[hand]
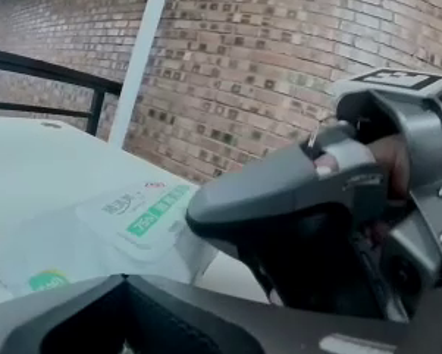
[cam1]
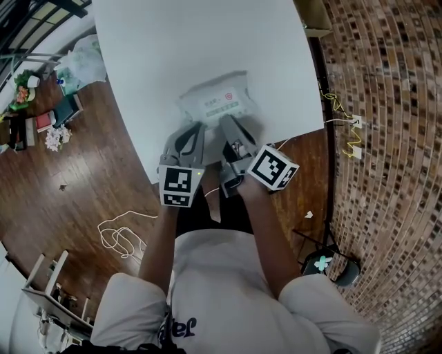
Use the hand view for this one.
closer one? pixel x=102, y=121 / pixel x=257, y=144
pixel x=257, y=144

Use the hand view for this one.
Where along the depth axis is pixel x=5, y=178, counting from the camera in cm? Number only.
19.7

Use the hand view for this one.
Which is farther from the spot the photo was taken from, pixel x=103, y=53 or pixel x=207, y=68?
pixel x=103, y=53

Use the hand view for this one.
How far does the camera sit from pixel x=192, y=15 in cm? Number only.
110.0

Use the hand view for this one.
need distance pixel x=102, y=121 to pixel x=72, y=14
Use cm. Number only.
109.8

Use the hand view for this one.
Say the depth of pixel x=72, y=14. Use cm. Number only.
133.1

